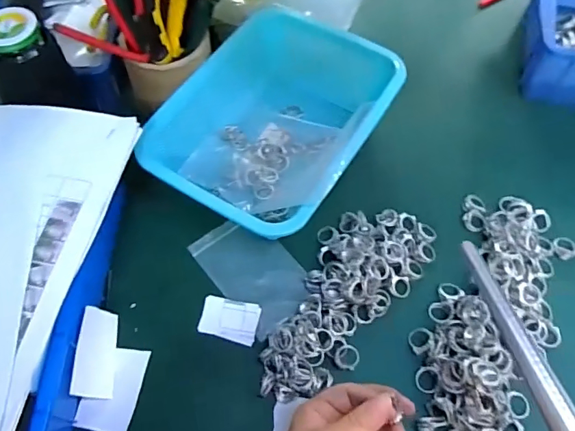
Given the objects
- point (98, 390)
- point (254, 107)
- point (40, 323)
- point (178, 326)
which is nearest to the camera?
point (40, 323)

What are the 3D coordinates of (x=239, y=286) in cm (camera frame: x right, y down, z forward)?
(-4.8, 7.1, 46.4)

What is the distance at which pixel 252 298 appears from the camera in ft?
1.497

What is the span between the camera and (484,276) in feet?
1.215

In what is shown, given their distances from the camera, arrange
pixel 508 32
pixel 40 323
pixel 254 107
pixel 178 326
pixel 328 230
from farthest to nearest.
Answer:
pixel 508 32 → pixel 254 107 → pixel 328 230 → pixel 178 326 → pixel 40 323

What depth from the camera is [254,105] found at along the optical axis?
55.6cm

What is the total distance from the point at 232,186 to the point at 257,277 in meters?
0.107

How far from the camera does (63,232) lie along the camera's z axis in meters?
0.362

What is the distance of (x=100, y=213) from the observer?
372 millimetres

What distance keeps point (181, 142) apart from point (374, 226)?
22.3 cm

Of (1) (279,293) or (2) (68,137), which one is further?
(1) (279,293)

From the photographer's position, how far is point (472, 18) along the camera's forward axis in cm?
67.6

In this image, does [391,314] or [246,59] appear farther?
[246,59]

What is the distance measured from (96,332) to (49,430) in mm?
96

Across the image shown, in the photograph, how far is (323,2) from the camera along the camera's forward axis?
1.928 feet

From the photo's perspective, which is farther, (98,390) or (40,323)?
(98,390)

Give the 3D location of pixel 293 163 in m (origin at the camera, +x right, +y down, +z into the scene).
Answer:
(0.006, -0.059, 0.529)

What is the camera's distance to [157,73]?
0.487 meters

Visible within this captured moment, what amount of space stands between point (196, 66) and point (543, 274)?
415 millimetres

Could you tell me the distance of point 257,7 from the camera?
0.564 metres

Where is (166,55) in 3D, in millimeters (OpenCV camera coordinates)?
(-128, -170, 489)

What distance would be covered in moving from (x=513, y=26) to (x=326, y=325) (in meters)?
0.490
